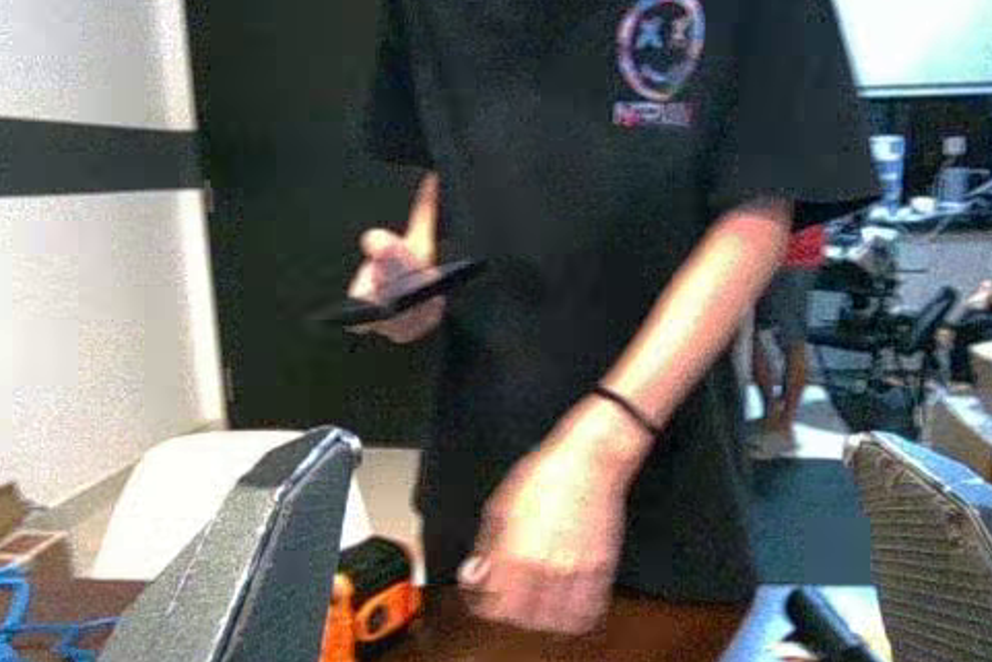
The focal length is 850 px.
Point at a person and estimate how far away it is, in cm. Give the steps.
Position in the image: (632, 166)
Opposite edges: (359, 246), (786, 246)
Apparent span = 786 - 359 = 427 px
Real span ≈ 36.3 cm
Depth = focal length * real span / apparent span = 850 * 36.3 / 427 = 72.3 cm
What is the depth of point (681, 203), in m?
0.716
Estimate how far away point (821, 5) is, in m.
0.689
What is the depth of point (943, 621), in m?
0.090
